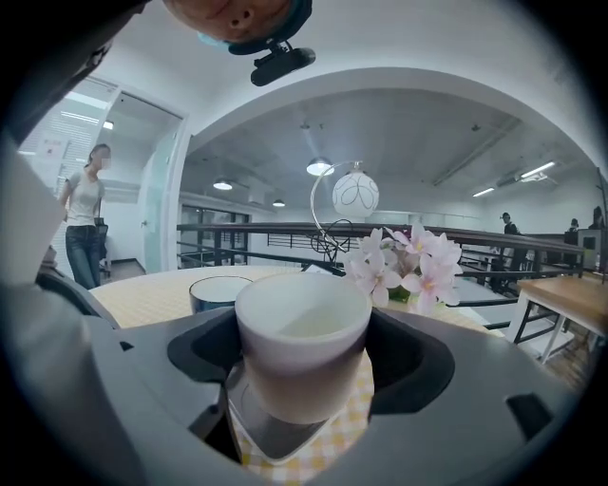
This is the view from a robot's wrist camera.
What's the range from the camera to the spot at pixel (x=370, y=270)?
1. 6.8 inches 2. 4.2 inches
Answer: 1.
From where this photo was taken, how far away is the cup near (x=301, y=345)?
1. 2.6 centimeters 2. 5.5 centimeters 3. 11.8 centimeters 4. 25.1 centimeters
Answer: 2.
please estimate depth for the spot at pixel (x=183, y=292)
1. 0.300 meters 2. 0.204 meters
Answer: 1.
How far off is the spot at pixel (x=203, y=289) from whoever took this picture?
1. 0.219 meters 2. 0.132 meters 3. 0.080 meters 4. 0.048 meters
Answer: 2.
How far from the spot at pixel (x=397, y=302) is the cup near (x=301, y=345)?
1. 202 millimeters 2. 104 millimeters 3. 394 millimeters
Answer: 1.
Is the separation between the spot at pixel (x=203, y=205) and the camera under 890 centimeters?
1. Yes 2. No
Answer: 1.
